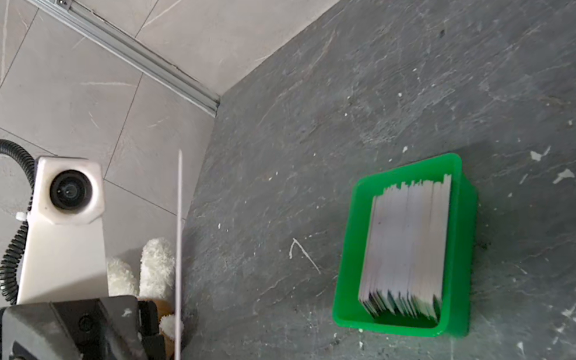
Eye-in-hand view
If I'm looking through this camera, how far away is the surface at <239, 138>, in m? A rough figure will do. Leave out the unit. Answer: 0.75
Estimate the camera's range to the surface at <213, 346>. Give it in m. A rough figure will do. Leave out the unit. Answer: 0.53
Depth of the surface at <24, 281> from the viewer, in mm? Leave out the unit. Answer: 174
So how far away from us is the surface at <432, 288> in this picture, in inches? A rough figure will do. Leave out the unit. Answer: 12
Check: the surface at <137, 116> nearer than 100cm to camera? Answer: Yes.
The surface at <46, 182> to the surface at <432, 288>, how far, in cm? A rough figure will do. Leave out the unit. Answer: 25
